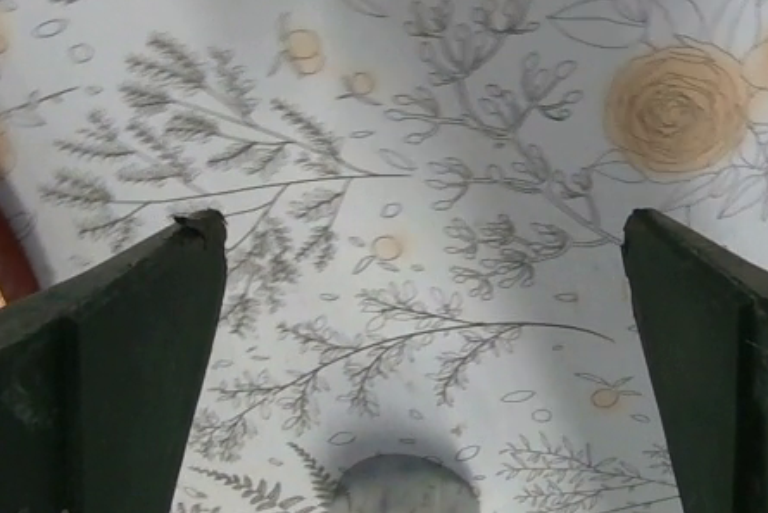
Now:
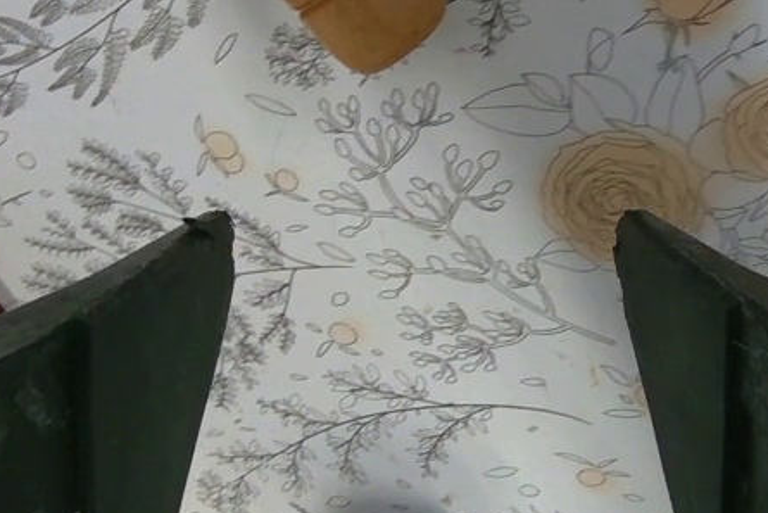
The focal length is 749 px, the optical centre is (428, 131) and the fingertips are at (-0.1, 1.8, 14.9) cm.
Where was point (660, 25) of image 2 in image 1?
out of view
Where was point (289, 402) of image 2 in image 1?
[313, 326]
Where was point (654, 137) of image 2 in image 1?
[715, 54]
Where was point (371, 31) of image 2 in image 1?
out of view
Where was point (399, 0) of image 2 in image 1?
out of view
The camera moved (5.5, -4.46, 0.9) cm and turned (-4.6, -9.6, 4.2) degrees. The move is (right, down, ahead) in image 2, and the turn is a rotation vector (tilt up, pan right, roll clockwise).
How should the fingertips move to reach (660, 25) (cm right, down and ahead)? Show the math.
Same point in image 1: out of view, so can't triangulate
Estimated depth ≈ 16.3 cm
Right of the camera = (x − centre x) × depth ÷ focal length = (660 − 428) × 16.3 ÷ 749 = 5.0 cm
Down from the camera = (y − centre y) × depth ÷ focal length = (25 − 131) × 16.3 ÷ 749 = -2.3 cm
From the fingertips = (right, down, depth) − fingertips = (5.0, -2.3, 16.3) − (-0.1, 1.8, 14.9) = (5.1, -4.1, 1.4) cm
Between the fingers? no
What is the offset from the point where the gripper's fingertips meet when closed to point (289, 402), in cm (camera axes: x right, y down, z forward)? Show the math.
Same point in image 1: (313, 326)
Lens distortion: small
With the camera's turn undone = (313, 326) rotated by (4.6, 9.6, -4.2) degrees = (452, 264)
Parallax in x = 452 − 289 = 163 px
Pixels from centre = 452 − 428 = 24 px
Depth = (focal length × move right − pixels from centre × move ahead) ÷ parallax = (749 × 5.5 − 24 × 0.9) ÷ 163 = (4119.5 − 21.6) ÷ 163 = 4097.9 ÷ 163 = 25.1 cm
Right of the camera = (x − centre x) × depth ÷ focal length = (289 − 428) × 25.1 ÷ 749 = -4.7 cm
Down from the camera = (y − centre y) × depth ÷ focal length = (402 − 131) × 25.1 ÷ 749 = 9.1 cm
From the fingertips = (right, down, depth) − fingertips = (-4.7, 9.1, 25.1) − (-0.1, 1.8, 14.9) = (-4.6, 7.3, 10.2) cm
Between the fingers? no
